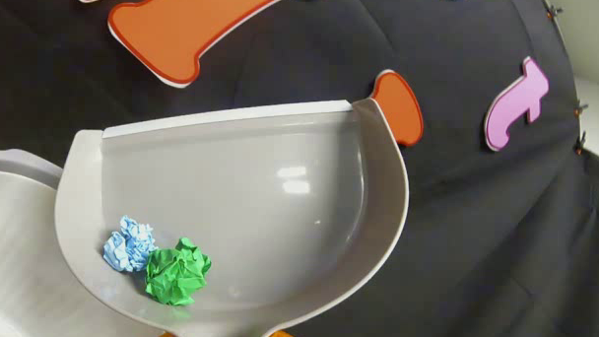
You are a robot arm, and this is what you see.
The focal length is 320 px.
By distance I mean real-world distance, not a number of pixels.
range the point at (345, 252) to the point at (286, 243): 32 mm.
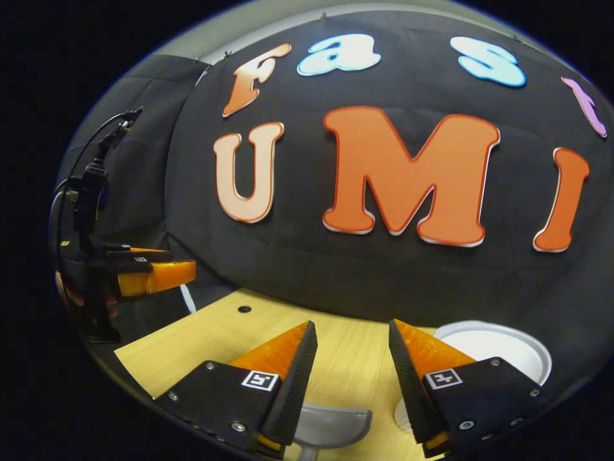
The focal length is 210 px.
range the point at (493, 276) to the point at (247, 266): 648 mm.
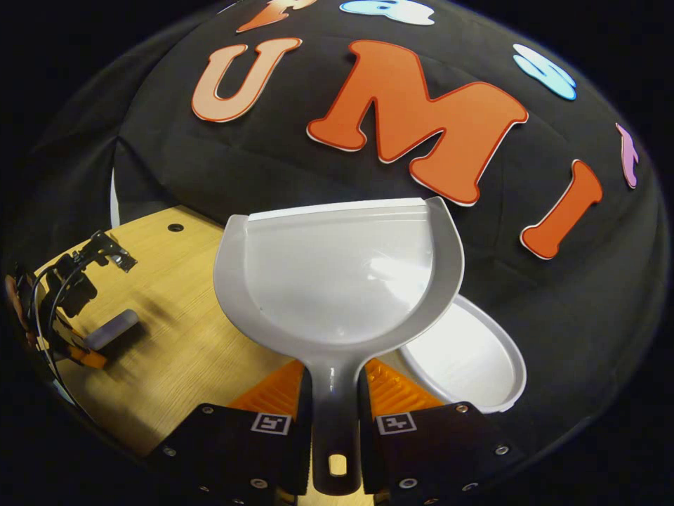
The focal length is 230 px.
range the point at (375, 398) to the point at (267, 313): 107 mm.
